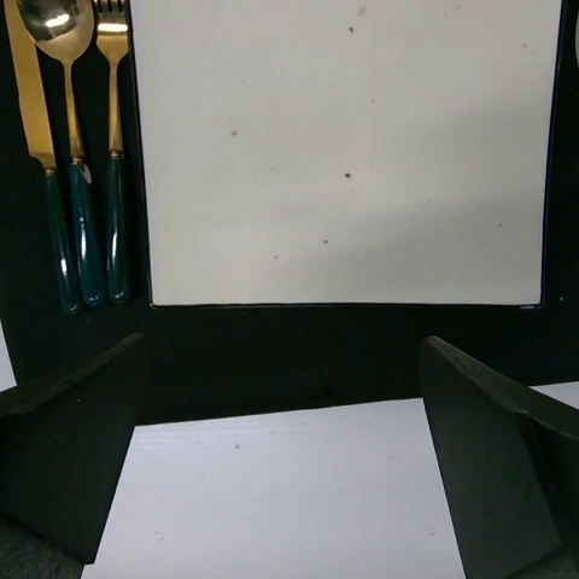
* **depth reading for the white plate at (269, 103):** 0.25 m
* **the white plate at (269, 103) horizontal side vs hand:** left
